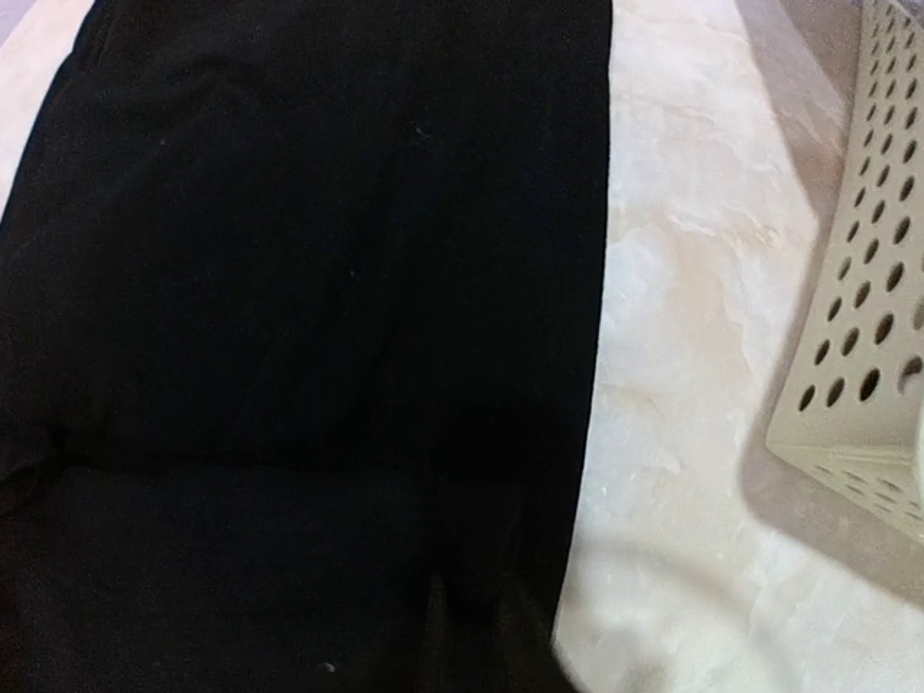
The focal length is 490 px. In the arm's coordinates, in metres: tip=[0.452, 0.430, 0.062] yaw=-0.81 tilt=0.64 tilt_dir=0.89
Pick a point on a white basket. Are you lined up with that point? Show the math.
White basket: pixel (848, 407)
Spot straight below the gripper: (484, 554)
Offset right in the picture ≈ 0.090 m
Offset up in the picture ≈ 0.034 m
Picture right, in the arm's axes = (cos(yaw), sin(yaw)) = (cos(-0.81), sin(-0.81)) = (0.689, -0.724)
Picture up, in the arm's axes = (-sin(yaw), cos(yaw)) = (0.724, 0.689)
Move = offset right * picture right + offset up * picture up = 0.090 * (0.689, -0.724) + 0.034 * (0.724, 0.689) = (0.087, -0.042) m
Target = tip + move = (0.452, 0.430) + (0.087, -0.042) = (0.539, 0.388) m
Distance to move = sqrt(0.087^2 + (-0.042)^2) = 0.097 m
Lined up (within 0.02 m)? 0.097 >= 0.02, so no
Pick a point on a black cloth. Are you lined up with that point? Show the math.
Black cloth: pixel (303, 227)
Spot straight below the gripper: (484, 554)
Offset right in the picture ≈ -0.058 m
Offset up in the picture ≈ 0.104 m
Picture right, in the arm's axes = (cos(yaw), sin(yaw)) = (cos(-0.81), sin(-0.81)) = (0.689, -0.724)
Picture up, in the arm's axes = (-sin(yaw), cos(yaw)) = (0.724, 0.689)
Move = offset right * picture right + offset up * picture up = -0.058 * (0.689, -0.724) + 0.104 * (0.724, 0.689) = (0.035, 0.114) m
Target = tip + move = (0.452, 0.430) + (0.035, 0.114) = (0.487, 0.544) m
Distance to move = sqrt(0.035^2 + 0.114^2) = 0.119 m
Lined up (within 0.02 m)? 0.119 >= 0.02, so no
